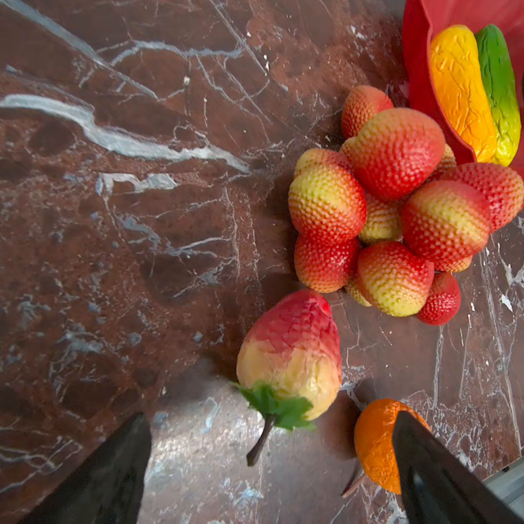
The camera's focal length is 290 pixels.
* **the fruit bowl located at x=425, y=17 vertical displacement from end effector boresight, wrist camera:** Up: 13.8 cm
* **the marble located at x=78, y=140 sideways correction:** Left: 8.7 cm
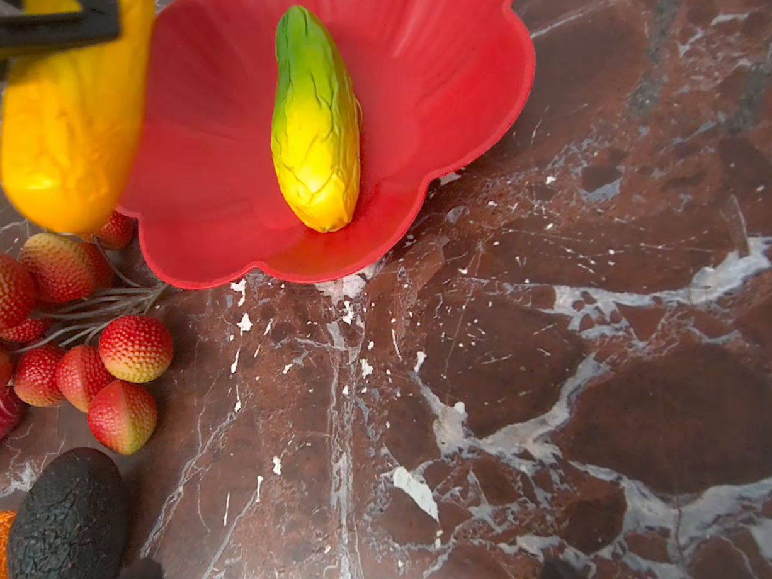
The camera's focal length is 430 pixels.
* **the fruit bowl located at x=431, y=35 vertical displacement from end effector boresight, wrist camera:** Up: 12.3 cm
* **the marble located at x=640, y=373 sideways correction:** Right: 12.9 cm
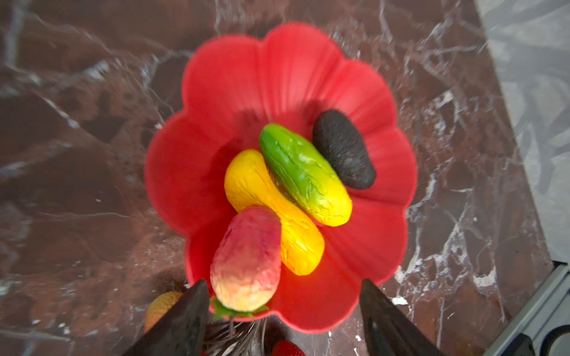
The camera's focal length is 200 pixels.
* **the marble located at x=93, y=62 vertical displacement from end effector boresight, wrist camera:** Up: 9.3 cm
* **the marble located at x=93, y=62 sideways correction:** Left: 16.3 cm
